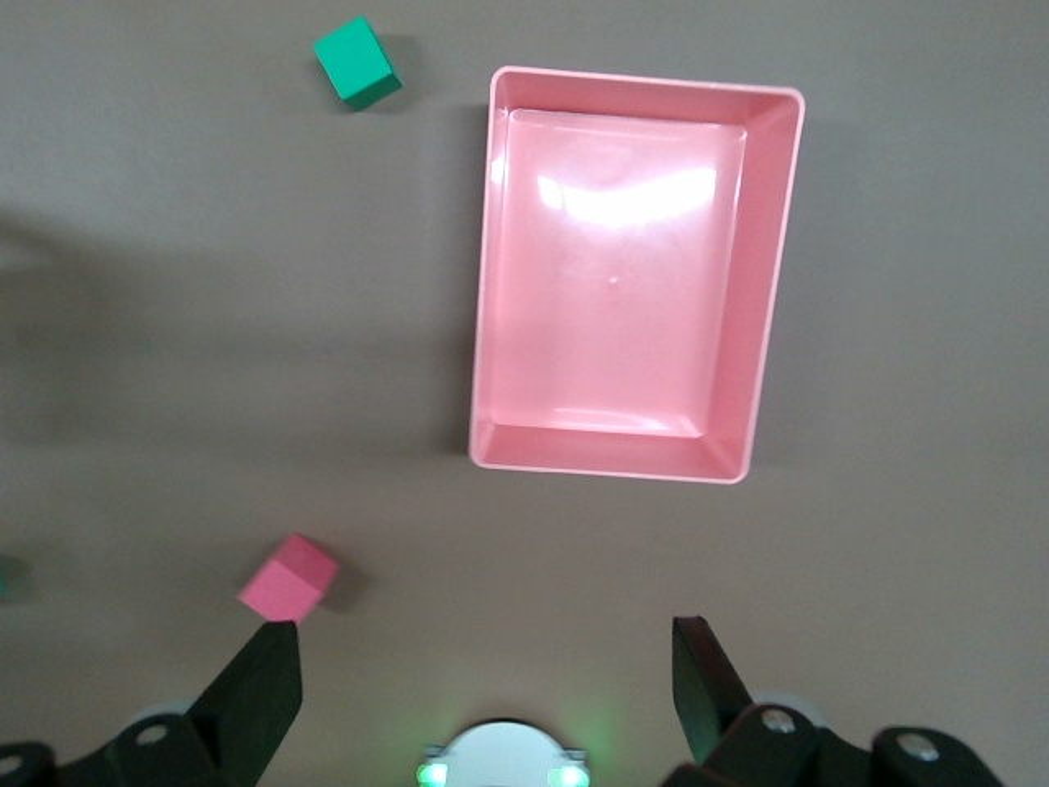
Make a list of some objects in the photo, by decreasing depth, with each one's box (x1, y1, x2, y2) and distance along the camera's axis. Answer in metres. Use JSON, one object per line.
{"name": "pink cube", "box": [239, 535, 338, 623], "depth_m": 0.628}
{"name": "pink plastic tray", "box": [470, 67, 803, 482], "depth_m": 0.595}
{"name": "green cube", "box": [315, 16, 402, 111], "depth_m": 0.514}

